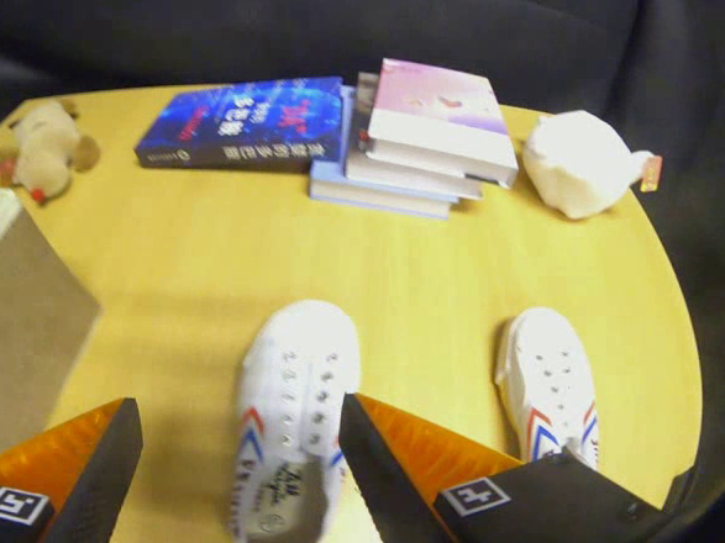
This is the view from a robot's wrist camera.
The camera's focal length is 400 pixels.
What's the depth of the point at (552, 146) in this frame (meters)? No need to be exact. Roughly 0.44 m.
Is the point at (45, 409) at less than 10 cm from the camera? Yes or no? no
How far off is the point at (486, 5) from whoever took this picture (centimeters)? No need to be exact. Somewhere near 57 cm.
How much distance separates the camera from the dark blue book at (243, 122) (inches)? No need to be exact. Depth: 18 in.
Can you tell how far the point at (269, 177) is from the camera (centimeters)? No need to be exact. It's roughly 47 cm from the lens.
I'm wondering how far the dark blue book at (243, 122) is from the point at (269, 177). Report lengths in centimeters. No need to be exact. Approximately 8 cm.
